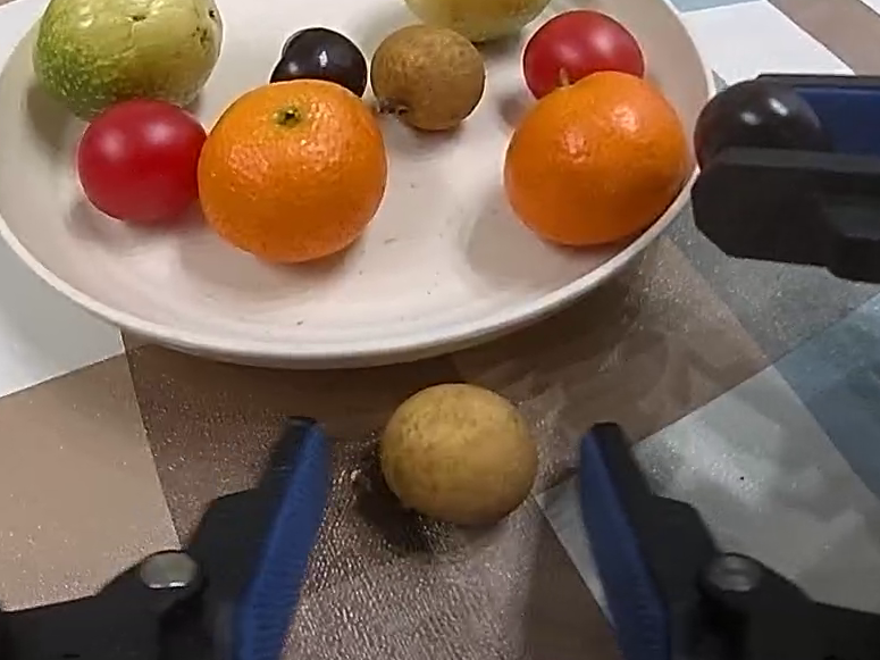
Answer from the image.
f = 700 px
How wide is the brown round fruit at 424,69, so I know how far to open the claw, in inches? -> 1.1
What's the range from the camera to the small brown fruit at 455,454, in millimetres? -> 110
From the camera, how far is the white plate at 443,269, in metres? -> 0.157
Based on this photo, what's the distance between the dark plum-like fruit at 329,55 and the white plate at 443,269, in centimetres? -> 6.4
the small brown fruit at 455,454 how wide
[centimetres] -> 2.6
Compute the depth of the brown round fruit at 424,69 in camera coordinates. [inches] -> 6.5
